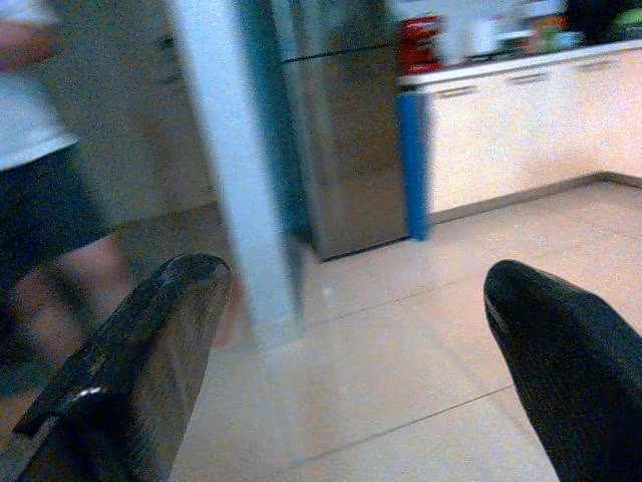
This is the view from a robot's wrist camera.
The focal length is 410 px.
Operator: So how far away from us is the spot at (x=412, y=448) in this picture? Use a full sentence.
Robot: From the lens, the spot at (x=412, y=448) is about 34.9 inches away.
Operator: How far does the spot at (x=242, y=172) lie from the point of view of this shot? Use a full sentence.
Robot: From the lens, the spot at (x=242, y=172) is about 42.2 inches away.
Operator: Check: the spot at (x=154, y=311) nearer than 1.7 inches to camera? Reply YES or NO.
Robot: NO
Operator: Between the spot at (x=239, y=60) and the spot at (x=539, y=423), which is further from where the shot was taken? Use a full sentence.
Robot: As for the spot at (x=539, y=423) and the spot at (x=239, y=60), the farther away is the spot at (x=239, y=60).
Operator: Is the spot at (x=127, y=327) out past 1 inch from the camera? Reply YES or NO.
Robot: YES
Operator: Estimate the distance from the camera to the spot at (x=571, y=344). Use a full sentence.
Robot: The distance between the camera and the spot at (x=571, y=344) comes out to 2.7 inches.
Operator: Report the point-to-point distance between the spot at (x=154, y=311) and the spot at (x=412, y=448). Use a full sentence.
Robot: Going straight from the spot at (x=154, y=311) to the spot at (x=412, y=448) covers 37.6 inches.
